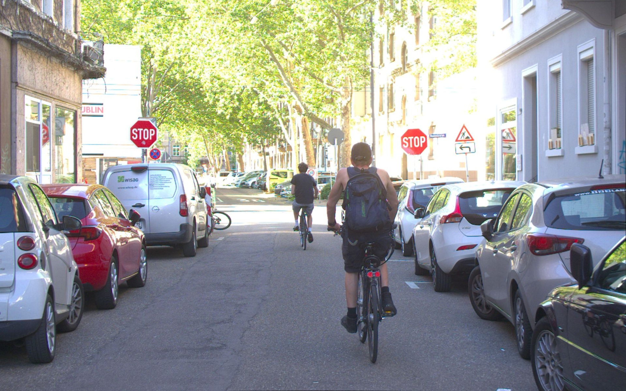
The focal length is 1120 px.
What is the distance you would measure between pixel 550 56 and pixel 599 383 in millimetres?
18526

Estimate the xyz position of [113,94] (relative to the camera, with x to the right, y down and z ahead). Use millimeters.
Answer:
(-11070, -5452, 62767)

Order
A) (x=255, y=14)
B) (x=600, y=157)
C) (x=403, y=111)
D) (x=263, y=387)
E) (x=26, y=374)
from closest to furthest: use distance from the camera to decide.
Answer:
(x=263, y=387), (x=26, y=374), (x=600, y=157), (x=255, y=14), (x=403, y=111)

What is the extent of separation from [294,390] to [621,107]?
13.5 metres

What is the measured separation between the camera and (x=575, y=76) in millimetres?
23133

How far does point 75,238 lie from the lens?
10.6 m

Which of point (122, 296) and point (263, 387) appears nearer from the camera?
point (263, 387)

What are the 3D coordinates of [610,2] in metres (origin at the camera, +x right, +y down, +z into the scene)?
(5.21, -3.27, 19.41)

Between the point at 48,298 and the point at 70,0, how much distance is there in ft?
73.5

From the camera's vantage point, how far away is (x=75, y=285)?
10.5 metres

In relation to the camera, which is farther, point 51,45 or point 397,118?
point 397,118

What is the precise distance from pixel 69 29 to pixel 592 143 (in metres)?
14.6

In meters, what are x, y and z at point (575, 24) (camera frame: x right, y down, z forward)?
(5.44, -3.41, 22.96)

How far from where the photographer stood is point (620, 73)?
19.7m

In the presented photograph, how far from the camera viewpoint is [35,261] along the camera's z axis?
29.0 ft

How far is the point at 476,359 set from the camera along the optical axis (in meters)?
9.30

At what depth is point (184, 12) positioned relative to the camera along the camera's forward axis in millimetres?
60391

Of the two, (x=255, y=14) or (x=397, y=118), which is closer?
(x=255, y=14)

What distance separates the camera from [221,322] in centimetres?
1130

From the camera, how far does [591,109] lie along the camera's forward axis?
21929 mm

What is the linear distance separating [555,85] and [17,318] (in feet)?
60.3

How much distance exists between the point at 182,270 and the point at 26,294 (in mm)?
9067

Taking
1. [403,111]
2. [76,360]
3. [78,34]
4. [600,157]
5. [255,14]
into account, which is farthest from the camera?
[403,111]
